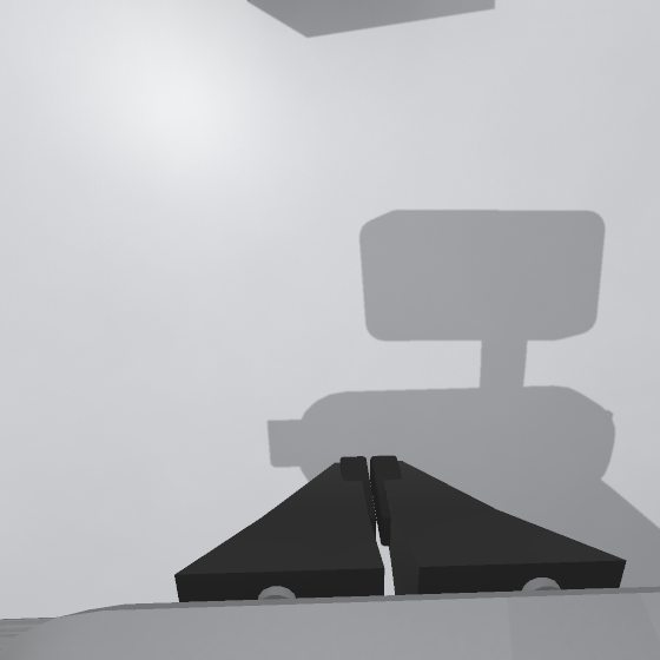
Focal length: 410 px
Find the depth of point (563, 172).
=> Its depth is about 0.131 meters.
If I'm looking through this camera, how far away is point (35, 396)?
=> About 0.151 meters.
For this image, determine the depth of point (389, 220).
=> It's roughly 0.135 meters from the lens.
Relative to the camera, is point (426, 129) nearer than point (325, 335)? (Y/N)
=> Y
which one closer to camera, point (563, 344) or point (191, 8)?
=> That would be point (191, 8).
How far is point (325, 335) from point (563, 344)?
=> Looks like 0.087 meters.
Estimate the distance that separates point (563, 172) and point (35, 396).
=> I get 0.198 meters.
